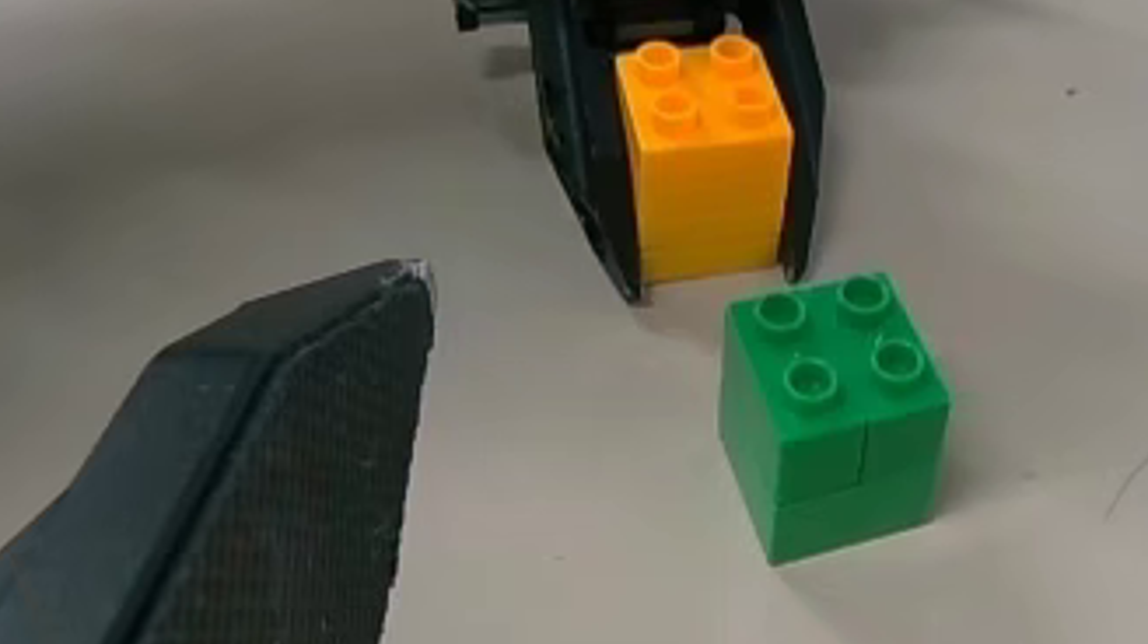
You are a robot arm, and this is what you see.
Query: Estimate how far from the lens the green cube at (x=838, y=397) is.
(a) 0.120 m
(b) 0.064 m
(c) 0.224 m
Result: c
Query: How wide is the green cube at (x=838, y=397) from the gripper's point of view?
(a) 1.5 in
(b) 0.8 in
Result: a
